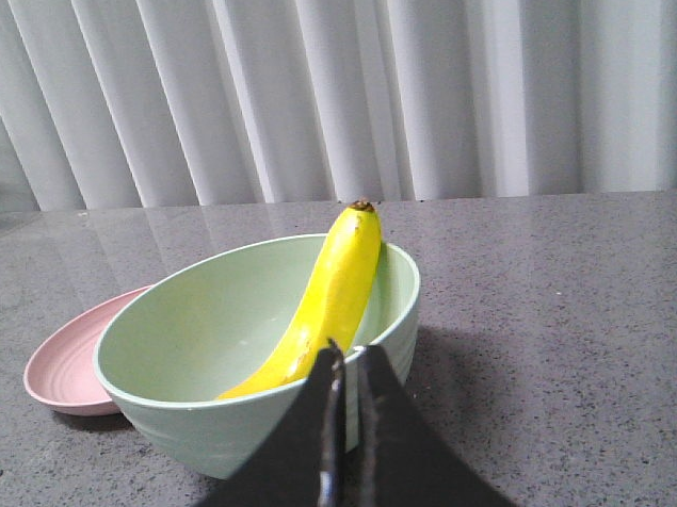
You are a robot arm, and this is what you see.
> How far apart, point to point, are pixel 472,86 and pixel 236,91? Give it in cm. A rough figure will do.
37 centimeters
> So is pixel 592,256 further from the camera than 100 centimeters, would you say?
no
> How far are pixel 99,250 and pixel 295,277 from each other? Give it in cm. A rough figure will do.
54 centimeters
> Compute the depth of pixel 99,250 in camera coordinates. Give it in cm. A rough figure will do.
83 centimeters
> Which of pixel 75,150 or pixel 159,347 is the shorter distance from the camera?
pixel 159,347
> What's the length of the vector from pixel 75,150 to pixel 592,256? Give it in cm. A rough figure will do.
94 centimeters
